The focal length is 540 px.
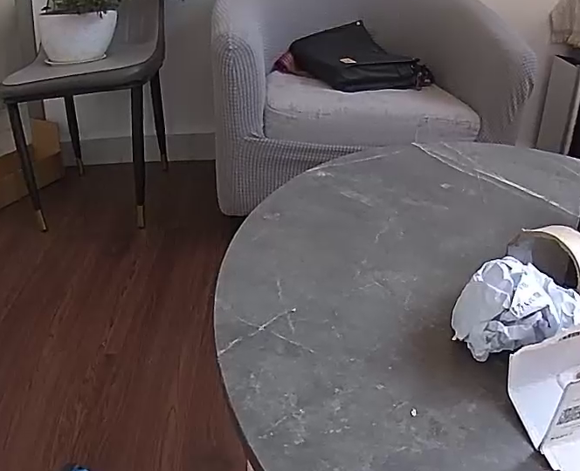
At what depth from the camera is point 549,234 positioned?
0.242m

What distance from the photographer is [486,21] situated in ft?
3.841

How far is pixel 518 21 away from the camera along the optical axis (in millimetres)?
1590

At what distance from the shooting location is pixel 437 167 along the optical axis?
423mm

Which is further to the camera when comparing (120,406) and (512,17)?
(512,17)

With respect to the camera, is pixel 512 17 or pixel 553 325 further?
pixel 512 17

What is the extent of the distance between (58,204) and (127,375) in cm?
83.0

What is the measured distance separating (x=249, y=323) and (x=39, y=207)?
1.337 meters

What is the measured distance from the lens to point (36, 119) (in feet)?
5.709

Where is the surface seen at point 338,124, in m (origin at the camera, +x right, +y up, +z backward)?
(0.100, 0.237, -1.120)

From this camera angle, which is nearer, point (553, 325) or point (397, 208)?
point (553, 325)

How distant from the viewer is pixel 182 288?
1.172 metres

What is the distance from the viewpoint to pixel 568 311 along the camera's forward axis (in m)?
0.213

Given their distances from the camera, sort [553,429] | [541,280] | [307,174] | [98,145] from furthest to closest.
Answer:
[98,145]
[307,174]
[541,280]
[553,429]

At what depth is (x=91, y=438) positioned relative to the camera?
31.43 inches

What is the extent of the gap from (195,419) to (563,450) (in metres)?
0.753

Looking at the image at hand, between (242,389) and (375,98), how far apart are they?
42.52 inches

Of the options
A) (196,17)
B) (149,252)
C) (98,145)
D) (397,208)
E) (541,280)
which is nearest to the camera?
(541,280)

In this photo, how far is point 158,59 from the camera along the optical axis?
139.5cm

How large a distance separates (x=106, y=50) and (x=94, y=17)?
0.138m

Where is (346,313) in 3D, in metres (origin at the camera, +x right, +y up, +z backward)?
(0.027, -0.037, -0.254)

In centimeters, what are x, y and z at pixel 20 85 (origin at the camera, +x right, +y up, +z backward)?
(-67.7, 40.1, -120.8)

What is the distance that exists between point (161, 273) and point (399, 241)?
3.223 ft
